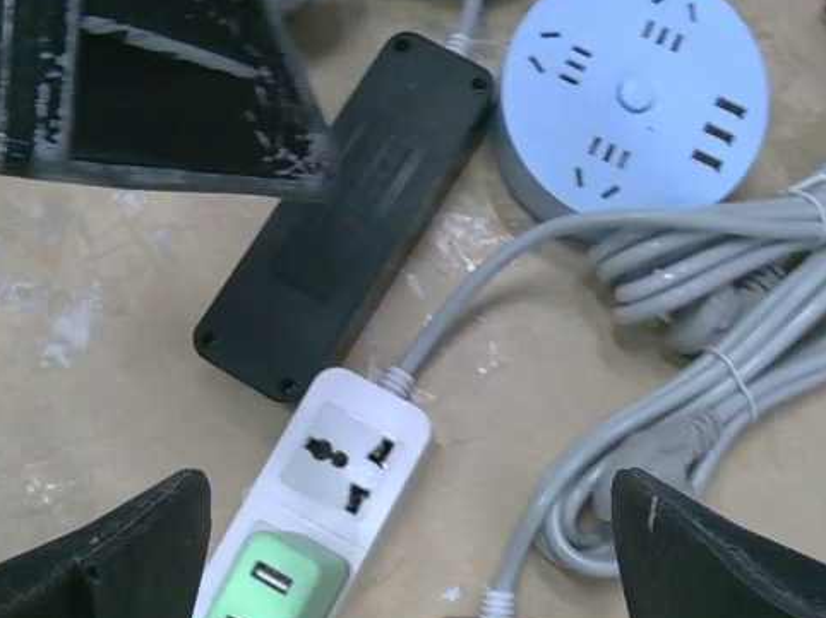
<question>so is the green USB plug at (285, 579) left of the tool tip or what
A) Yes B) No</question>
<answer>A</answer>
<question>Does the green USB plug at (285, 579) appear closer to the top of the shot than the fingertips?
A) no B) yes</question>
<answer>A</answer>
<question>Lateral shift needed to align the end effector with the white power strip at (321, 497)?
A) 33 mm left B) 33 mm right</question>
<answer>A</answer>
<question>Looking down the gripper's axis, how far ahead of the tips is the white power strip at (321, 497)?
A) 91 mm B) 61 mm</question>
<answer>B</answer>
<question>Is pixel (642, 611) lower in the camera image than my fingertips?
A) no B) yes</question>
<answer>B</answer>
